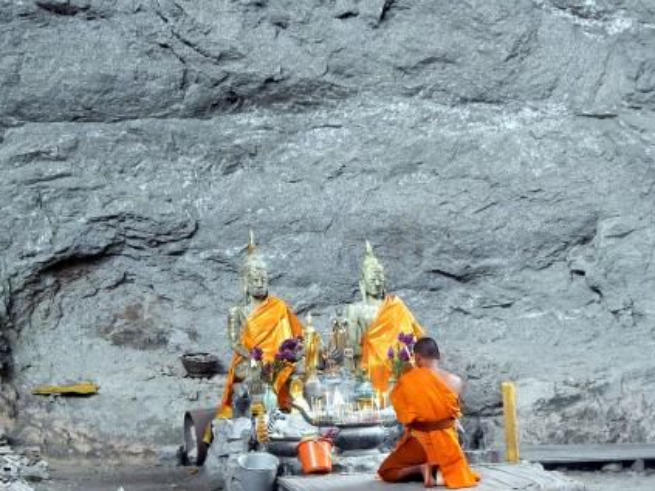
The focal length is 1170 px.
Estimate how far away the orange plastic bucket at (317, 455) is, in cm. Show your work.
Edge pixels: (314, 437), (314, 474)
Actual size ~ 29.0 cm
Apparent size = 474 - 437 = 37 px
Distance = focal length * actual size / apparent size = 1170 * 29.0 / 37 = 917.0 cm
